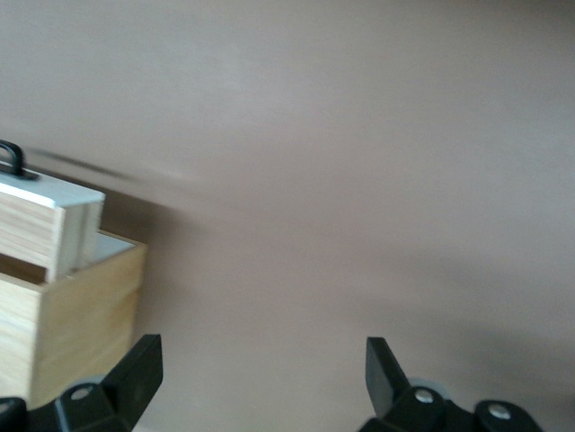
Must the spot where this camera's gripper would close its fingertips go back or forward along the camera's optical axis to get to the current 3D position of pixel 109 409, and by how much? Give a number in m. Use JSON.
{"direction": "back", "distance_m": 0.060}

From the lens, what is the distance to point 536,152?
0.444m

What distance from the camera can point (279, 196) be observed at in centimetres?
50.8

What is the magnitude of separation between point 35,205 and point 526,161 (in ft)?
1.940

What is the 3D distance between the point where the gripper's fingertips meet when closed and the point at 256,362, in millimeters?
436

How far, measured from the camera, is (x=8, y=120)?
56.0 centimetres

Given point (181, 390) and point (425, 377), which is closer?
point (425, 377)

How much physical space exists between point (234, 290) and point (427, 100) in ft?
1.278

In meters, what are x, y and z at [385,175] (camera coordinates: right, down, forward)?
(0.132, -0.057, 0.479)

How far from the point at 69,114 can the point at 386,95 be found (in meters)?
0.481

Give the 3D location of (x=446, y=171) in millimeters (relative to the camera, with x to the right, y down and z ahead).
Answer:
(210, -62, 465)

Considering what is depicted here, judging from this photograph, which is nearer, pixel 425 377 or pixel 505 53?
pixel 505 53

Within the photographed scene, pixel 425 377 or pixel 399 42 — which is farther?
pixel 425 377

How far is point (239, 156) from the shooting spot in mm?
508

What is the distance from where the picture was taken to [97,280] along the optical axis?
45.2cm

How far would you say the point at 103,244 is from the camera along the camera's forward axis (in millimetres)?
519

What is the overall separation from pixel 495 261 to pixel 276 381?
0.377 metres

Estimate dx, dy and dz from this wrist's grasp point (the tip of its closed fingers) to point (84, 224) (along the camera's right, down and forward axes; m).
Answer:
(-0.235, -0.051, 0.249)

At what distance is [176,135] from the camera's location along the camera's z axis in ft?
1.698

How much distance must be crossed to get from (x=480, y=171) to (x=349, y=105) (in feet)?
0.640

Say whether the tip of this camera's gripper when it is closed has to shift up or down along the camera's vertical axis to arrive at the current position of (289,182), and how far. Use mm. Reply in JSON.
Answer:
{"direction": "up", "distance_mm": 110}

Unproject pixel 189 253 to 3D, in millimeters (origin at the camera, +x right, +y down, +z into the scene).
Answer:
(-159, 57, 548)

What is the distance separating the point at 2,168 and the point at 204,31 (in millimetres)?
308

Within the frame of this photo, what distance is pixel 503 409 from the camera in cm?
9.4

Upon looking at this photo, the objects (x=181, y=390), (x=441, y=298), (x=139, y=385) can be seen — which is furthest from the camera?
(x=181, y=390)

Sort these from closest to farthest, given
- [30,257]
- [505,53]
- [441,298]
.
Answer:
[30,257], [505,53], [441,298]

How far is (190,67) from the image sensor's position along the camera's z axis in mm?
497
